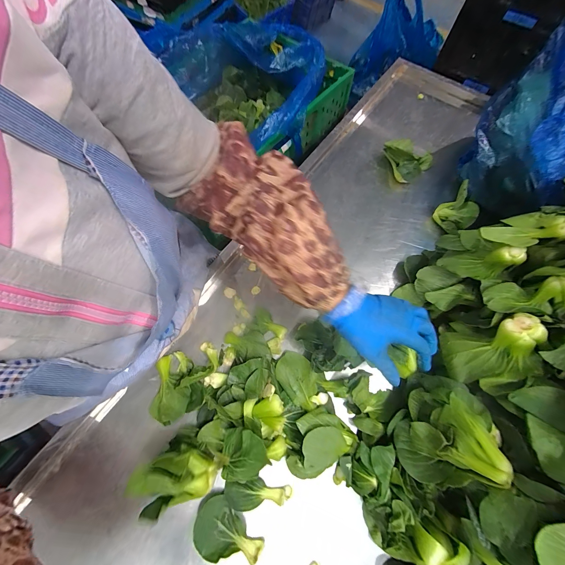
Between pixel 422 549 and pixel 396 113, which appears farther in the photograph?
pixel 396 113

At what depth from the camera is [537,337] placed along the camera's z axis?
1.015ft

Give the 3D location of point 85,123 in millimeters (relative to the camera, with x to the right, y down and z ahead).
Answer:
(-126, -102, 172)

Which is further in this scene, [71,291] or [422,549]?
[422,549]

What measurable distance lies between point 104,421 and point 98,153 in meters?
0.39

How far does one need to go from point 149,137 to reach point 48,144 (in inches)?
3.26

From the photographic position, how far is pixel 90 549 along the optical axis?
33.7cm

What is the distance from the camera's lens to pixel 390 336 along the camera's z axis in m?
0.31

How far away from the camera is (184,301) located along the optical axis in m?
0.37

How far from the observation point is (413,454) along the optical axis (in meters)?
0.34

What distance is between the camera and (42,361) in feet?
0.60

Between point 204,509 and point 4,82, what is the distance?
1.460 feet

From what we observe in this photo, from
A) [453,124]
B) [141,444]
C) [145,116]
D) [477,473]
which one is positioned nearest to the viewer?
[145,116]

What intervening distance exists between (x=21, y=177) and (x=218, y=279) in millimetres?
341

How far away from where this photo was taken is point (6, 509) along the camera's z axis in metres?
0.26

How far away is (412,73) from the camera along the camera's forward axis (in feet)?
2.27

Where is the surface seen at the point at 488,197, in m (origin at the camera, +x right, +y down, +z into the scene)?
(0.400, -0.166, 0.522)

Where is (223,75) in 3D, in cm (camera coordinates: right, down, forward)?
(-16.9, -59.3, 77.1)

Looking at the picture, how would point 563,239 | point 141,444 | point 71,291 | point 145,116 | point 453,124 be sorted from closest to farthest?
point 71,291 → point 145,116 → point 563,239 → point 141,444 → point 453,124

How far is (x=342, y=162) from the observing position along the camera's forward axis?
23.24 inches

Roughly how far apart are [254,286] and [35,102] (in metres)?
0.36

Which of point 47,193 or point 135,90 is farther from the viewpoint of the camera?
point 135,90

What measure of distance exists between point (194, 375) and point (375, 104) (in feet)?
2.39
